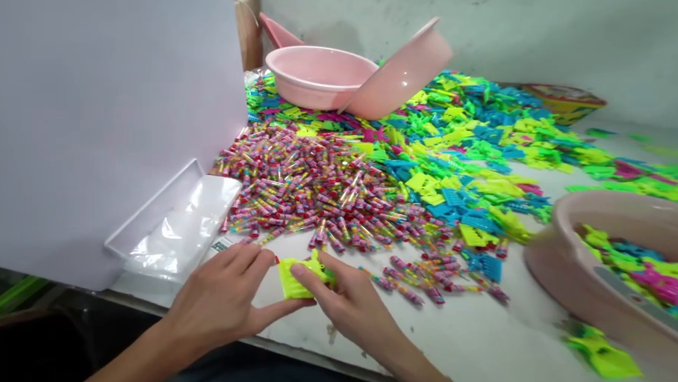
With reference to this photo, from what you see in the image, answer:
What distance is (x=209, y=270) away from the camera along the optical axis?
21.4 cm

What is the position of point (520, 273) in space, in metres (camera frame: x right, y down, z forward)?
(0.294, 0.183, 0.500)

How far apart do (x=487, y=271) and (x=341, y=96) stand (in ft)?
1.938

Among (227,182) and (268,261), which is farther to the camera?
(227,182)

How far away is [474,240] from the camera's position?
0.504m

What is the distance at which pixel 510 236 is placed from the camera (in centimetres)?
55.6

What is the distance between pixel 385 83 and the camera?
601mm

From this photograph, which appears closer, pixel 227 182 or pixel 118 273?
pixel 118 273

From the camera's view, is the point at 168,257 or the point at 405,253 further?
the point at 405,253

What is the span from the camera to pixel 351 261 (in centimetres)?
42.6

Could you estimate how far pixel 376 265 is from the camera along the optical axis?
1.419 ft

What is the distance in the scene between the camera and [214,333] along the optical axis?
197 millimetres

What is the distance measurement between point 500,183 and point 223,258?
2.284 ft

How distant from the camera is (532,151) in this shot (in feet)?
2.712

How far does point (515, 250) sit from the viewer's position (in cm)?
53.6

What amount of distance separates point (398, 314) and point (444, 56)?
2.303 ft

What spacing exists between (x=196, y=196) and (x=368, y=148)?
394 millimetres

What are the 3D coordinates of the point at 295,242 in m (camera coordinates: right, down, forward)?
(-0.081, 0.123, 0.425)

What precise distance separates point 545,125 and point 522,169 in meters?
0.245

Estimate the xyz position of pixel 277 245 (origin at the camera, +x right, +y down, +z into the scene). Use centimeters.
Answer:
(-11.1, 12.8, 41.1)

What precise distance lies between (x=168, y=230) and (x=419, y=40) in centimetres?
73.2

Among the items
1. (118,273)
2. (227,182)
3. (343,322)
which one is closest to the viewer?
(343,322)

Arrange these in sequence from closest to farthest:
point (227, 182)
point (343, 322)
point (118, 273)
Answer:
1. point (343, 322)
2. point (118, 273)
3. point (227, 182)
